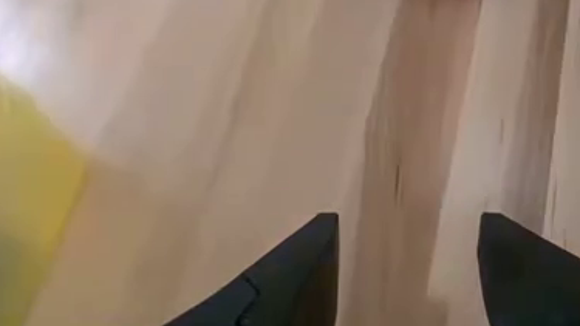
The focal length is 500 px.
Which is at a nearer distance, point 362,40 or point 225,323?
point 225,323

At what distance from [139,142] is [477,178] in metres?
0.172

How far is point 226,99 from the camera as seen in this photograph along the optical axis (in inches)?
10.66

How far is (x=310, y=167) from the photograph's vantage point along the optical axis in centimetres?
24.4

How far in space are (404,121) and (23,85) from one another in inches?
8.61

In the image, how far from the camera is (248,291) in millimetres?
71

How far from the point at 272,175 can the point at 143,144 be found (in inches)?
2.90

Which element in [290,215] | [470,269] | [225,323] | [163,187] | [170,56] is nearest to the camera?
[225,323]

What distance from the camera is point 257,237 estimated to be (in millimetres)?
238

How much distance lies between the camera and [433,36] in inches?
9.94

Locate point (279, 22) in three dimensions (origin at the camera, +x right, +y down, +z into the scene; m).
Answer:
(-0.005, -0.078, 0.282)

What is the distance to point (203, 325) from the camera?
0.063 meters

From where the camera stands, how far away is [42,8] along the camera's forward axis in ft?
1.087

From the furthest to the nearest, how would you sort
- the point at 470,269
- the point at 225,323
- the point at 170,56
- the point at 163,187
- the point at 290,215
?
the point at 170,56 > the point at 163,187 > the point at 290,215 > the point at 470,269 > the point at 225,323

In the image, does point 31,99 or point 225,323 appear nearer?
point 225,323

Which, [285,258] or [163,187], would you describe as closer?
[285,258]

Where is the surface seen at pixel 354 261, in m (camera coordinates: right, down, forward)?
(0.029, 0.044, 0.221)

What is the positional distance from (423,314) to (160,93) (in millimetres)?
179

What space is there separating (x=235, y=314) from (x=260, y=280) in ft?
0.034

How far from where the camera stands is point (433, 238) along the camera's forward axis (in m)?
0.215

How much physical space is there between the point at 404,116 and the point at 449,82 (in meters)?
0.029

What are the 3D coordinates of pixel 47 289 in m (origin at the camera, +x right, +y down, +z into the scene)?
(-0.113, 0.060, 0.257)

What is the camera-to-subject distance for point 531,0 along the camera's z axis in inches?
9.65
